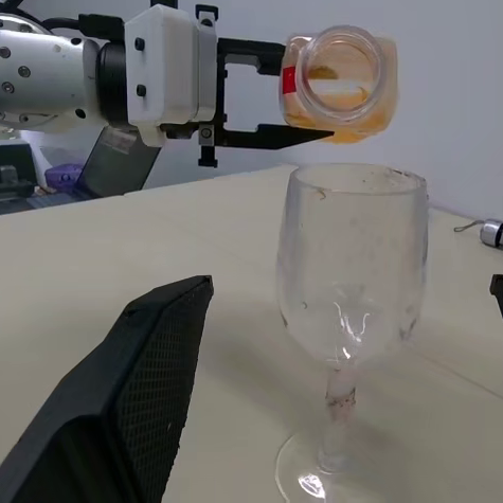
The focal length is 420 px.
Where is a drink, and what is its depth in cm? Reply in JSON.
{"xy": [347, 121], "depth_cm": 21.9}
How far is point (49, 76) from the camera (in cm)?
23.4
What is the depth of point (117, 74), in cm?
23.9
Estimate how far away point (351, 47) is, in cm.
20.4
